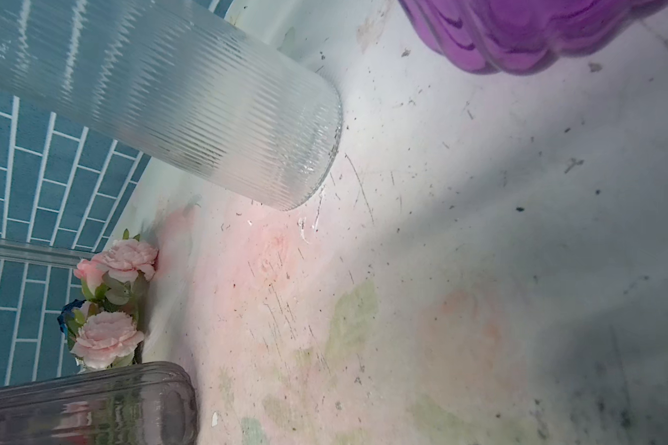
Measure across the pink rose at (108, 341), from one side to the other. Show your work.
True size ≈ 6.1 cm
Edges: (86, 321), (125, 356)
Size in the image = √((125 - 86)² + (356 - 321)²) = 52 px
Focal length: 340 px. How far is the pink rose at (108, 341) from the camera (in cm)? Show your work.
Depth = focal length × true size / size in the image = 340 × 6.1 / 52 = 39.9 cm
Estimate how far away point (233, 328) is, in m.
0.281
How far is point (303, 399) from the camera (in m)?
0.206
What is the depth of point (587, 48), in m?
0.112
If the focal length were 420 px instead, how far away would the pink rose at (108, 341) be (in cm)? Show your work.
Depth = focal length × true size / size in the image = 420 × 6.1 / 52 = 49.3 cm
